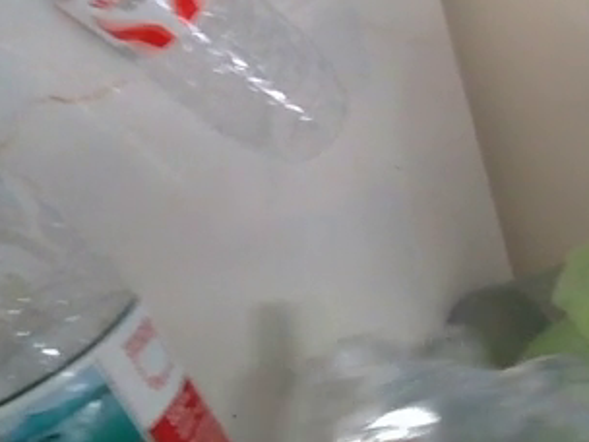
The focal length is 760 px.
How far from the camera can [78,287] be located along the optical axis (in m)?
0.273

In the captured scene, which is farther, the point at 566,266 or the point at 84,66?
the point at 566,266

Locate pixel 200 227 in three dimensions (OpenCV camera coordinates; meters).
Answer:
(-0.048, 0.003, 0.400)

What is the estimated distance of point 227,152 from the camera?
431 millimetres

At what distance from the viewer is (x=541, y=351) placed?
0.495 meters

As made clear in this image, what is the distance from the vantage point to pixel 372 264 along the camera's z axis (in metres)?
0.513

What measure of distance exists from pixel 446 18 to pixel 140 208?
50.7 cm

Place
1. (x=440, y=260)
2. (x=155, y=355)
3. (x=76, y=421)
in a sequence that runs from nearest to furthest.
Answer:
(x=76, y=421) < (x=155, y=355) < (x=440, y=260)

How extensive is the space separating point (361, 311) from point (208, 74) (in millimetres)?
191

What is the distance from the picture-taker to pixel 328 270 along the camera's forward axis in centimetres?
47.4

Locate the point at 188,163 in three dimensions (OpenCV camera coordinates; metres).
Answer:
(-0.055, -0.031, 0.405)

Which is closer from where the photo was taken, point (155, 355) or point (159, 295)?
point (155, 355)

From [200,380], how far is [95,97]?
144 mm

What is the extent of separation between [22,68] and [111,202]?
0.072 metres

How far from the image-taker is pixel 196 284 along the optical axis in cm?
38.8

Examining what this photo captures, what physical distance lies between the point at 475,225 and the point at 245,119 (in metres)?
0.304

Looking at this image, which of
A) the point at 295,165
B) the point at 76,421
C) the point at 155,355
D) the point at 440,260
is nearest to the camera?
the point at 76,421

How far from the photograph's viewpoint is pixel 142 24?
13.68 inches

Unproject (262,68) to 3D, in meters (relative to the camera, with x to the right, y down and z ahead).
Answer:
(-0.016, -0.078, 0.385)

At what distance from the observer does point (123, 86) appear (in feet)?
1.256

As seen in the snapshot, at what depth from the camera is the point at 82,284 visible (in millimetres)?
274

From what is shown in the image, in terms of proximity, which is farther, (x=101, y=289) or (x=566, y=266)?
(x=566, y=266)

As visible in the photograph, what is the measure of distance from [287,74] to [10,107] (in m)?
0.137
